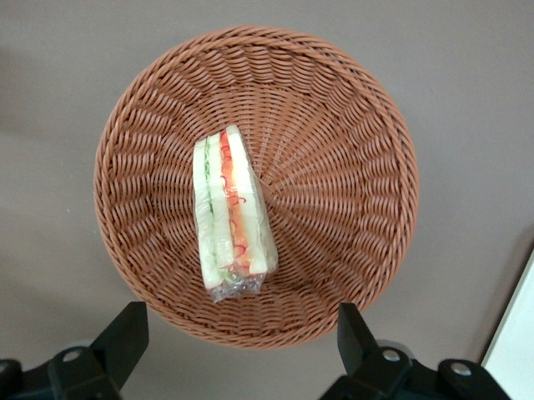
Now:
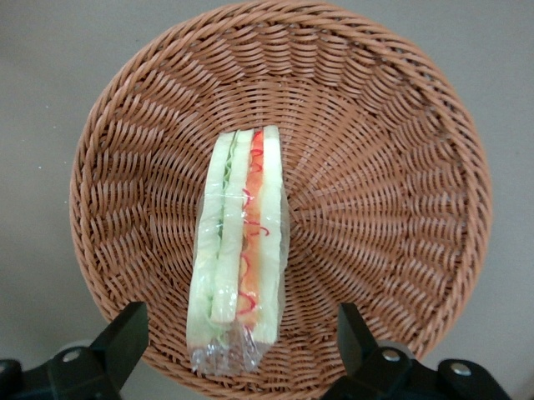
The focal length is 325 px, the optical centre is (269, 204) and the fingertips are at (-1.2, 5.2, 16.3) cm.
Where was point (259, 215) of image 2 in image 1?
[236, 190]
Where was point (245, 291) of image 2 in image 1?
[237, 243]
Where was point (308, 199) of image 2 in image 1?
[276, 173]
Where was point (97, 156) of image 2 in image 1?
[109, 185]
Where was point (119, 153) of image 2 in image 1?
[125, 179]
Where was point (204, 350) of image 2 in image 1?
[219, 289]
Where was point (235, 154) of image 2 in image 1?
[210, 153]
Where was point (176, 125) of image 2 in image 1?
[162, 146]
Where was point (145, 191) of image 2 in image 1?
[152, 204]
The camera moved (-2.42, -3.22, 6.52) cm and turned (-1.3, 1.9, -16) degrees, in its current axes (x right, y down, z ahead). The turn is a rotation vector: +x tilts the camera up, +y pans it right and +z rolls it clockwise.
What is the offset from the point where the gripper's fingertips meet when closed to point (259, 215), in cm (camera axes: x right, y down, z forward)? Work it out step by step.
Same point in image 1: (236, 190)
Lens distortion: small
Corrected for the turn = (236, 190) rotated by (1.3, -1.9, 16) degrees = (231, 173)
Shift in y = 173 - 215 = -42 px
Pixels from centre = 173 - 204 = -31 px
Depth = (focal length × move down - pixels from centre × move ahead) / shift = (325 × (-3.22) - (-31) × 6.52) / (-42) = (-1046.5 - (-202.12)) / (-42) = -844.38 / (-42) = 20.1 cm
Right of the camera = (x - centre x) × depth / focal length = (259 - 269) × 20.1 / 325 = -0.6 cm
Down from the camera = (y - centre y) × depth / focal length = (215 - 204) × 20.1 / 325 = 0.7 cm
From the fingertips = (right, down, depth) - fingertips = (-0.6, 0.7, 20.1) - (-1.2, 5.2, 16.3) = (0.6, -4.5, 3.8) cm
Would the fingertips close on that exact spot? no
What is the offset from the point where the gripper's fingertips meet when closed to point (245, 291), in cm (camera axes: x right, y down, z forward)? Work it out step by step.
Same point in image 1: (237, 243)
Lens distortion: small
Corrected for the turn = (237, 243) rotated by (1.3, -1.9, 16) degrees = (218, 224)
Shift in y = 224 - 291 = -67 px
Pixels from centre = 224 - 204 = 20 px
Depth = (focal length × move down - pixels from centre × move ahead) / shift = (325 × (-3.22) - 20 × 6.52) / (-67) = (-1046.5 - 130.4) / (-67) = -1176.9 / (-67) = 17.6 cm
Right of the camera = (x - centre x) × depth / focal length = (245 - 269) × 17.6 / 325 = -1.3 cm
Down from the camera = (y - centre y) × depth / focal length = (291 - 204) × 17.6 / 325 = 4.7 cm
From the fingertips = (right, down, depth) - fingertips = (-1.3, 4.7, 17.6) - (-1.2, 5.2, 16.3) = (-0.1, -0.5, 1.3) cm
Would the fingertips close on that exact spot? maybe
